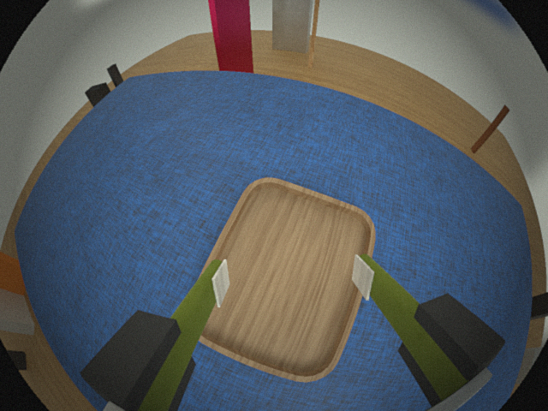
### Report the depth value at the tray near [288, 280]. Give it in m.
0.192 m

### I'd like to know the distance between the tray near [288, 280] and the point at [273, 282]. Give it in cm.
1.7 cm

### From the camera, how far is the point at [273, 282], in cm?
19.1 cm

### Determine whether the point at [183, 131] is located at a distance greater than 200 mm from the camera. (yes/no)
yes

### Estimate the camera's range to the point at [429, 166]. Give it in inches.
10.9 in

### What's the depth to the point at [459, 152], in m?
0.308 m

